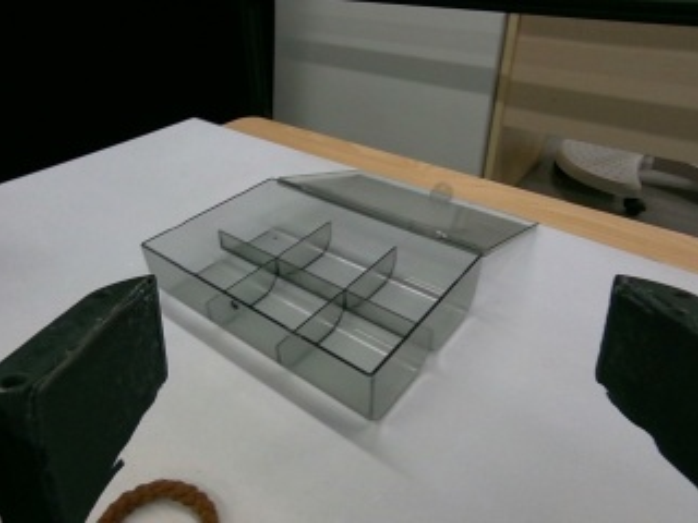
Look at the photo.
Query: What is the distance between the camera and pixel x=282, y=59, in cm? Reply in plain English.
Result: From the viewpoint of this photo, pixel x=282, y=59 is 175.6 cm away.
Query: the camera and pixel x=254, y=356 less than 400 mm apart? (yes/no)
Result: yes
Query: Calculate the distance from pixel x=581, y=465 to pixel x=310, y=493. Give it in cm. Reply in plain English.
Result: The vector from pixel x=581, y=465 to pixel x=310, y=493 has a length of 12.7 cm.
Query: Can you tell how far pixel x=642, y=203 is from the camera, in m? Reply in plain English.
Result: Seen from the camera, pixel x=642, y=203 lies at a depth of 1.717 m.
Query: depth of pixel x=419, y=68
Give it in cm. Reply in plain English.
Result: Pixel x=419, y=68 lies at roughly 148.9 cm from the camera.
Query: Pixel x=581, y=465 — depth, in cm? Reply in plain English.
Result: The distance between the lens and pixel x=581, y=465 is 22.3 cm.
